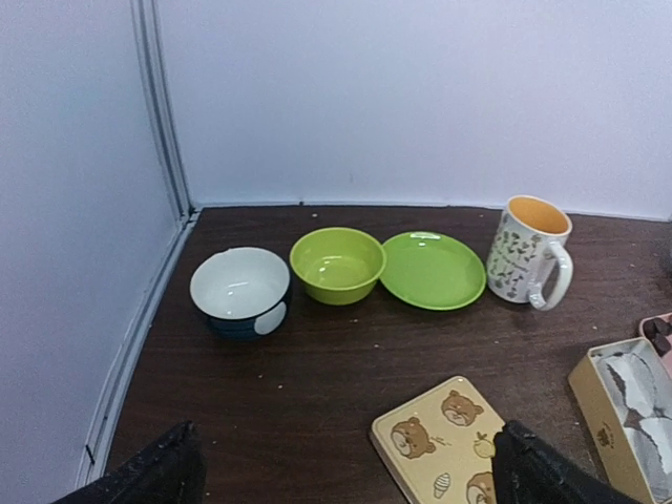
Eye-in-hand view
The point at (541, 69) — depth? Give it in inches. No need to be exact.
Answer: 19 inches
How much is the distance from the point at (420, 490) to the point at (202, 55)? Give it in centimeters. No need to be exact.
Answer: 62 centimeters
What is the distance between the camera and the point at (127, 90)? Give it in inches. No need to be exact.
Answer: 16 inches
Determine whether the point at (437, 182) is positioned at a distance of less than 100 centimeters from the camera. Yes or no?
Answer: yes
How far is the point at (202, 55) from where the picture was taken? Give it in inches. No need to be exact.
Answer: 18 inches
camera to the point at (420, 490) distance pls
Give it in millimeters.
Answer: 251 millimeters
